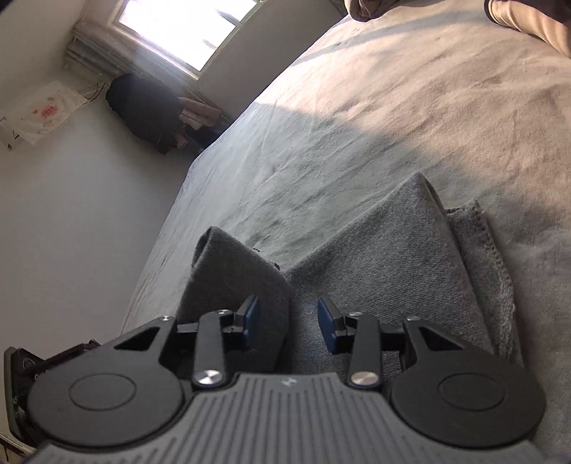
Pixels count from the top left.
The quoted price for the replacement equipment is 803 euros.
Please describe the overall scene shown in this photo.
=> The photo shows a broad, pinkish-grey surface that resembles a bed, seen at a tilted angle, with grey cloth items resting on it. Black gripper parts extend along the bottom edge. A pale wall area is on the left, and a bright patch appears near the top.
What is the depth value of the spot at [498, 258]?
=> From the lens, the spot at [498, 258] is about 0.107 metres away.
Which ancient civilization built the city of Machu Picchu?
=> Machu Picchu was built by the Inca civilization.
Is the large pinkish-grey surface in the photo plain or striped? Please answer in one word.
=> Plain.
Assess if the spot at [285, 197] is at a larger distance from the camera than the plain pale wall at [71, 213]. Return a boolean.
=> false
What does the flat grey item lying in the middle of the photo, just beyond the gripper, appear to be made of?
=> It appears to be made of soft fabric.
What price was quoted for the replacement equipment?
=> The quoted price was 803 euros.
